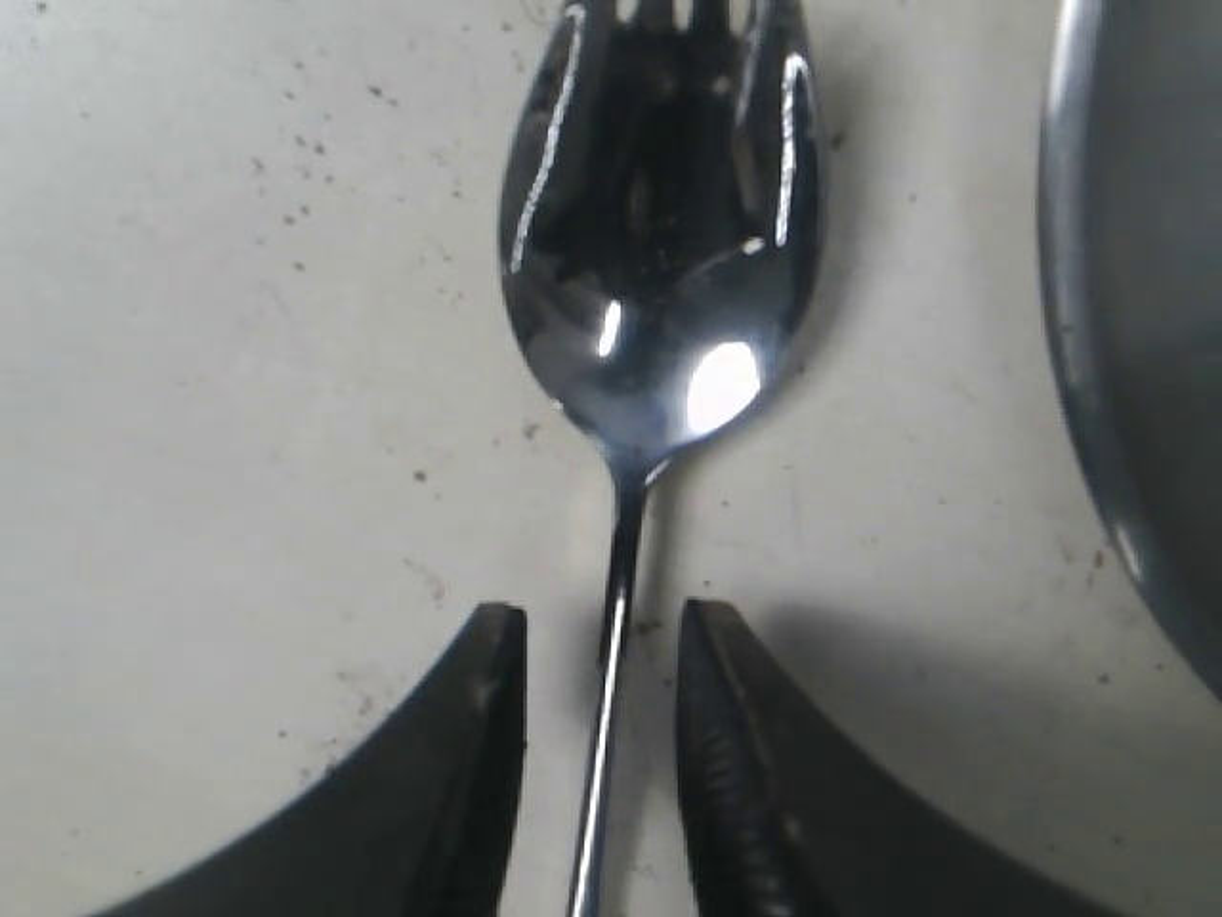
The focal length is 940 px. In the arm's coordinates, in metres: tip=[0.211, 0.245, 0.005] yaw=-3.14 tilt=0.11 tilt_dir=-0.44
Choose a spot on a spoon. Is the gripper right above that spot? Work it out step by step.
Spoon: pixel (663, 191)
Where the gripper would land: (611, 622)
Offset right in the picture ≈ 0.005 m
Offset up in the picture ≈ 0.059 m
Picture right, in the arm's axes = (cos(yaw), sin(yaw)) = (cos(-3.14), sin(-3.14)) = (-1.000, -0.002)
Picture up, in the arm's axes = (-sin(yaw), cos(yaw)) = (0.002, -1.000)
Move = offset right * picture right + offset up * picture up = 0.005 * (-1.000, -0.002) + 0.059 * (0.002, -1.000) = (-0.005, -0.059) m
New position = tip + move = (0.211, 0.245) + (-0.005, -0.059) = (0.206, 0.186) m
Length of the move = sqrt((-0.005)^2 + (-0.059)^2) = 0.059 m
Lined up (within 0.02 m)? 0.059 >= 0.02, so no
